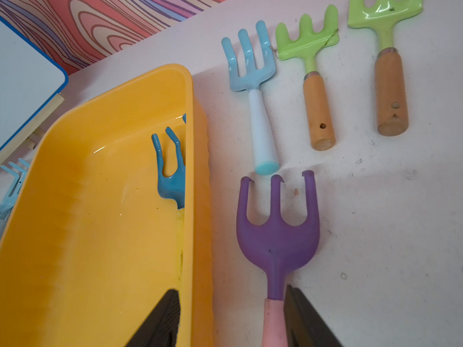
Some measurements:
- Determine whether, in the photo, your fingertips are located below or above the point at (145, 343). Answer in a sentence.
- The fingertips appear above the point at (145, 343) in the photo.
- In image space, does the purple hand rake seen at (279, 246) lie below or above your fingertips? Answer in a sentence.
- The purple hand rake seen at (279, 246) appears above the fingertips in the image.
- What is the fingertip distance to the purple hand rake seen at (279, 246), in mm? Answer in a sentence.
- The purple hand rake seen at (279, 246) is located 93 mm from the end effector's fingertips.
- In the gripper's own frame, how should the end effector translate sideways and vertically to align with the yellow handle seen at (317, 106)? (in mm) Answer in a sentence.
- Aligning the claw with the yellow handle seen at (317, 106) in the tool frame takes 80 mm to the right and 43 mm up.
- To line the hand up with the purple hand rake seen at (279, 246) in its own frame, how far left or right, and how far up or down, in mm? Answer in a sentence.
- In the tool frame, pointing the fingers straight at the purple hand rake seen at (279, 246) calls for a shift of 34 mm to the right and 43 mm down.
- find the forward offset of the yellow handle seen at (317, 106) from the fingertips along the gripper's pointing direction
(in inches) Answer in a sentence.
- The forward offset of the yellow handle seen at (317, 106) from the gripper's fingertips along the gripper's pointing direction is 6.7 in.
